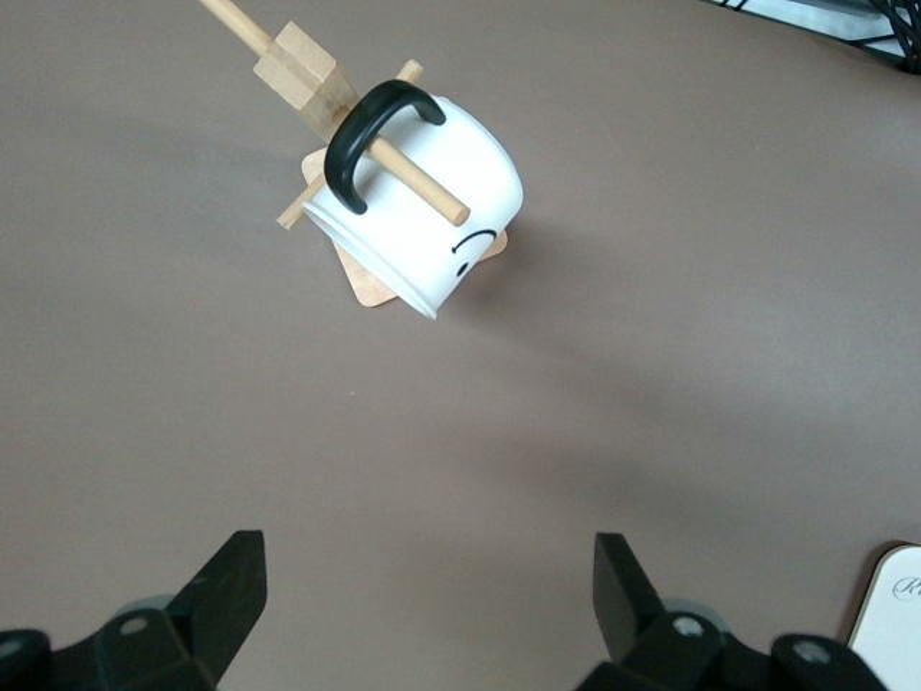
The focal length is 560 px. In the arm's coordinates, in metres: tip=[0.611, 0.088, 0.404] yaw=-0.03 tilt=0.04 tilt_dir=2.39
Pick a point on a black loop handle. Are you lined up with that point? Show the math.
Black loop handle: at (395, 94)
Spot straight below the gripper: (467, 387)
Gap right in the image: about -0.020 m
Gap up in the image: about 0.167 m
Image right, in the arm's axes = (cos(yaw), sin(yaw)) = (cos(-0.03), sin(-0.03)) = (1.000, -0.030)
Image up, in the arm's axes = (-sin(yaw), cos(yaw)) = (0.030, 1.000)
Move = gap right * image right + gap up * image up = -0.020 * (1.000, -0.030) + 0.167 * (0.030, 1.000) = (-0.015, 0.168) m
Goal = tip + move = (0.611, 0.088) + (-0.015, 0.168) = (0.596, 0.256) m
Length of the move = sqrt((-0.015)^2 + 0.168^2) = 0.169 m
Lined up (within 0.02 m)? 0.169 >= 0.02, so no
